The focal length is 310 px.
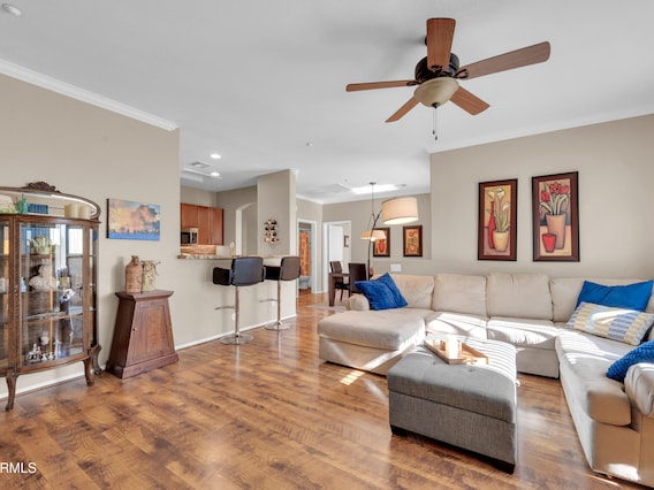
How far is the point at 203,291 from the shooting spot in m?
3.89

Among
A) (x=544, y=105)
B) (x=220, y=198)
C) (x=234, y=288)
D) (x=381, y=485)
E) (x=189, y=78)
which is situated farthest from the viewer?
(x=220, y=198)

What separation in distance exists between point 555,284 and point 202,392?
3.64m

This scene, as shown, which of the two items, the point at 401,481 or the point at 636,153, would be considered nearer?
the point at 401,481

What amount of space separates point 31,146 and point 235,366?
2620 mm

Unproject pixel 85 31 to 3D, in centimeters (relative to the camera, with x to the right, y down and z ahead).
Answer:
(-162, -143, 206)

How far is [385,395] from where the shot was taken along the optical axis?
2507 mm

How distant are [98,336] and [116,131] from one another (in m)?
2.02

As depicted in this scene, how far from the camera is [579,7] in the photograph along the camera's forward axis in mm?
1894

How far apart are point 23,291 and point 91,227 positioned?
67 cm

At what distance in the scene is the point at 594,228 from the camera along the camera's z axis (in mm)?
3454

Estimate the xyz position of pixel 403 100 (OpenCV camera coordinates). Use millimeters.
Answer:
(746, -1407, 3027)

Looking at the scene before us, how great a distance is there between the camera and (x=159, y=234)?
11.2 ft

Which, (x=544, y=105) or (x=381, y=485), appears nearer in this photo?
(x=381, y=485)

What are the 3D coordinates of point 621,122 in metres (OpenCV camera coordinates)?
(3.15, -1.31, 3.35)

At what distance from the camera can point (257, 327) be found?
465 centimetres

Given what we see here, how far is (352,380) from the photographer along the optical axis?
279 centimetres

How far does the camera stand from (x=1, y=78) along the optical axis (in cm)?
241

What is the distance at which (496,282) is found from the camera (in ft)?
11.7

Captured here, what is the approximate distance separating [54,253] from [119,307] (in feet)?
2.66

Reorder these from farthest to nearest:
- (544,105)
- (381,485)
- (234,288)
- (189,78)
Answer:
(234,288), (544,105), (189,78), (381,485)

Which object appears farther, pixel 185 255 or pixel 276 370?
pixel 185 255

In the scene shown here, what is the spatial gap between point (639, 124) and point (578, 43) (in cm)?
183
